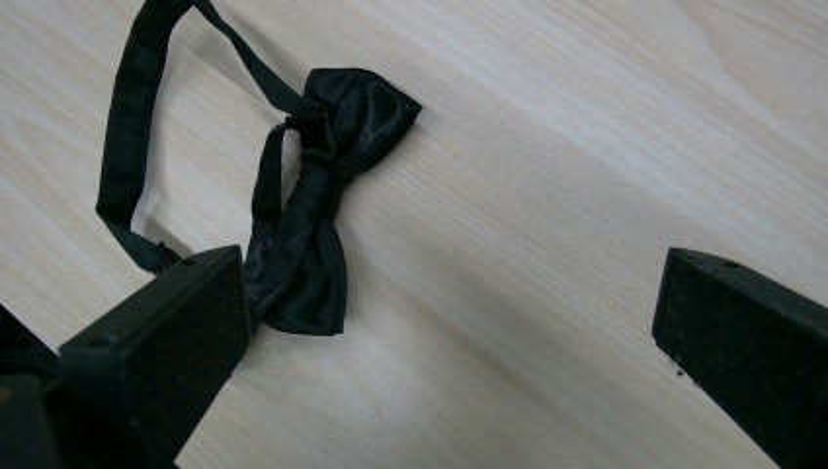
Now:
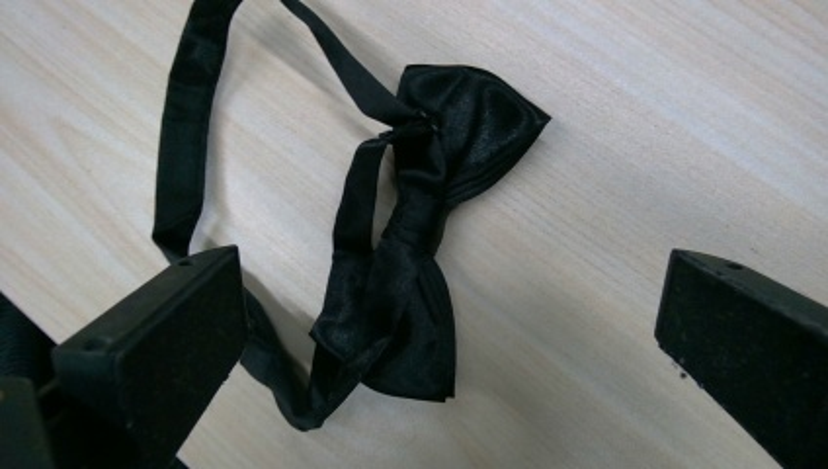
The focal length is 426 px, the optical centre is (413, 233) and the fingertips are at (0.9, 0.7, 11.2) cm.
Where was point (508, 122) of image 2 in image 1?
[388, 110]
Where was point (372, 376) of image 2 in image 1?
[276, 319]
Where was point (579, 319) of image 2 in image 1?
[452, 271]
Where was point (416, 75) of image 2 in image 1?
[318, 76]
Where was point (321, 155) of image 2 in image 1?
[245, 144]
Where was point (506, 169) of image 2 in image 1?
[389, 148]
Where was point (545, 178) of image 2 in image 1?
[425, 157]
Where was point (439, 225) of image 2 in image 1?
[335, 195]
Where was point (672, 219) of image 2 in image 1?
[525, 188]
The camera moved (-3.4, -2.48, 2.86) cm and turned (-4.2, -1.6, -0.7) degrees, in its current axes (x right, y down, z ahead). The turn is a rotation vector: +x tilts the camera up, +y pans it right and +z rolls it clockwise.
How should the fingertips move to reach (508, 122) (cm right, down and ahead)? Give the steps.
In image 1: (388, 110)
Lens distortion: small
Without the rotation = (388, 110) rotated by (4.2, 1.6, 0.7) degrees = (401, 75)
Shift in x = 401 - 508 = -107 px
Pixels from centre = 401 - 413 = -12 px
Depth = (focal length * move right - pixels from centre * move ahead) / shift = (426 * (-3.4) - (-12) * 2.86) / (-107) = (-1448.4 - (-34.32)) / (-107) = -1414.08 / (-107) = 13.2 cm
Right of the camera = (x - centre x) * depth / focal length = (508 - 413) * 13.2 / 426 = 2.9 cm
Down from the camera = (y - centre y) * depth / focal length = (122 - 233) * 13.2 / 426 = -3.4 cm
From the fingertips = (right, down, depth) - fingertips = (2.9, -3.4, 13.2) - (0.9, 0.7, 11.2) = (2.0, -4.1, 2.0) cm
Would closing now pinch that exact spot? no
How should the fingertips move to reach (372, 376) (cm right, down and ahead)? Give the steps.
In image 1: (276, 319)
Lens distortion: small
Without the rotation = (276, 319) rotated by (4.2, 1.6, 0.7) degrees = (290, 285)
Shift in y = 285 - 376 = -91 px
Pixels from centre = 285 - 233 = 52 px
Depth = (focal length * move down - pixels from centre * move ahead) / shift = (426 * (-2.48) - 52 * 2.86) / (-91) = (-1056.48 - 148.72) / (-91) = -1205.2 / (-91) = 13.2 cm
Right of the camera = (x - centre x) * depth / focal length = (372 - 413) * 13.2 / 426 = -1.3 cm
Down from the camera = (y - centre y) * depth / focal length = (376 - 233) * 13.2 / 426 = 4.4 cm
From the fingertips = (right, down, depth) - fingertips = (-1.3, 4.4, 13.2) - (0.9, 0.7, 11.2) = (-2.2, 3.7, 2.0) cm
Would closing now pinch that exact spot? no
